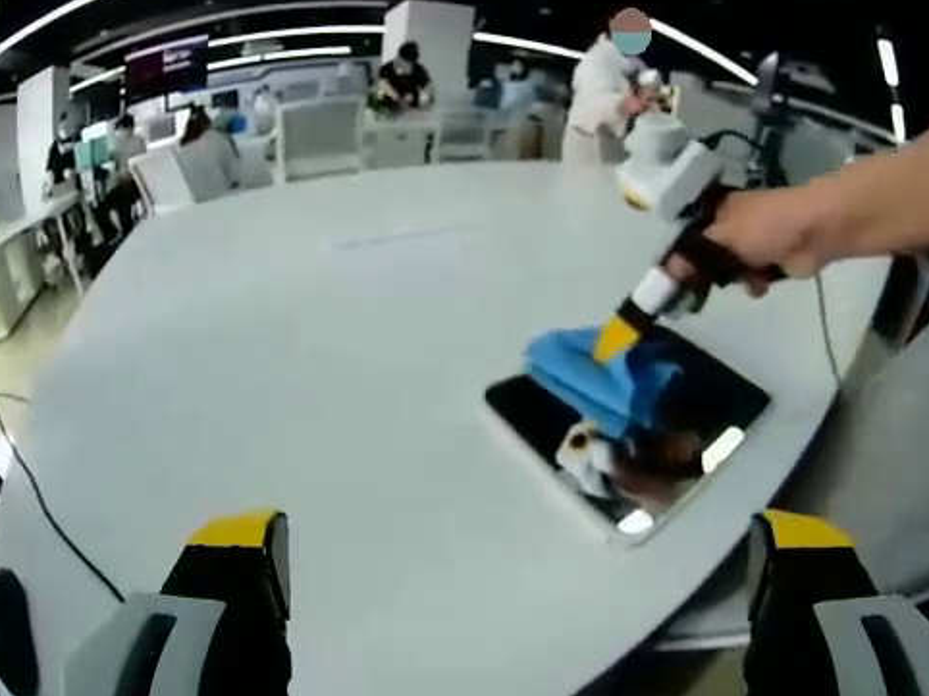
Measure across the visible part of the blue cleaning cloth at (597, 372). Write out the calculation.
Real size ~ 11.3 cm
Endpoints: (532, 343), (657, 399)
Size in the image = sqrt((657 - 532)**2 + (399 - 343)**2) = 137 px
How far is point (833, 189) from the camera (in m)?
0.205
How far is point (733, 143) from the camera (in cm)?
133.5
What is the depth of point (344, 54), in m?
3.796
